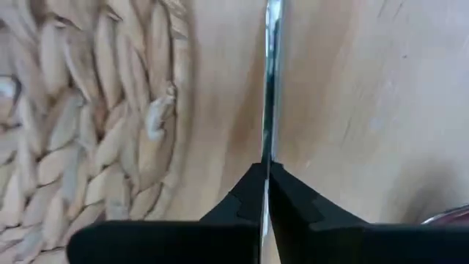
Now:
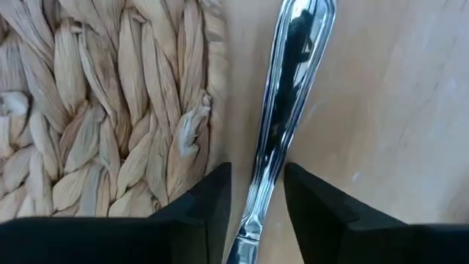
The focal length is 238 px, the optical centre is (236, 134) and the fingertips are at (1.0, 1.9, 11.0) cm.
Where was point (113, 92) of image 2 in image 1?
[91, 81]
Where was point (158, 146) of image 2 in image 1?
[130, 129]
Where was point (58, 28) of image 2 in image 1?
[43, 22]
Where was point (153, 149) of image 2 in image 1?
[126, 133]
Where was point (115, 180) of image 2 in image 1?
[92, 158]
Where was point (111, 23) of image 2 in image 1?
[89, 19]
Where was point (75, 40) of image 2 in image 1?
[58, 34]
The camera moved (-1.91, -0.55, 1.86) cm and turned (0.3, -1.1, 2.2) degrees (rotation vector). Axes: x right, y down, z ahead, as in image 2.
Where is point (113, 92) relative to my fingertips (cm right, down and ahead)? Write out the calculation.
In image 1: (91, 81)
Lens distortion: small
Without the rotation = (91, 81) rotated by (-0.3, 1.1, -2.2) degrees = (95, 88)
Disparity in x = 95 − 113 = -18 px
Pixels from centre = 95 − 236 = -141 px
Depth = (focal length × move right − pixels from centre × move ahead) / disparity = (238 × (-1.91) − (-141) × 1.86) / (-18) = (-454.58 − (-262.26)) / (-18) = -192.32 / (-18) = 10.7 cm
Right of the camera = (x − centre x) × depth / focal length = (113 − 236) × 10.7 / 238 = -5.5 cm
Down from the camera = (y − centre y) × depth / focal length = (92 − 134) × 10.7 / 238 = -1.9 cm
From the fingertips = (right, down, depth) − fingertips = (-5.5, -1.9, 10.7) − (1.0, 1.9, 11.0) = (-6.5, -3.8, -0.3) cm
Between the fingers? no
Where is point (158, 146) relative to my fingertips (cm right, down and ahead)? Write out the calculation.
In image 1: (130, 129)
Lens distortion: small
Without the rotation = (130, 129) rotated by (-0.3, 1.1, -2.2) degrees = (135, 134)
Disparity in x = 135 − 158 = -23 px
Pixels from centre = 135 − 236 = -101 px
Depth = (focal length × move right − pixels from centre × move ahead) / disparity = (238 × (-1.91) − (-101) × 1.86) / (-23) = (-454.58 − (-187.86)) / (-23) = -266.72 / (-23) = 11.6 cm
Right of the camera = (x − centre x) × depth / focal length = (158 − 236) × 11.6 / 238 = -3.8 cm
Down from the camera = (y − centre y) × depth / focal length = (146 − 134) × 11.6 / 238 = 0.6 cm
From the fingertips = (right, down, depth) − fingertips = (-3.8, 0.6, 11.6) − (1.0, 1.9, 11.0) = (-4.8, -1.3, 0.6) cm
Between the fingers? maybe
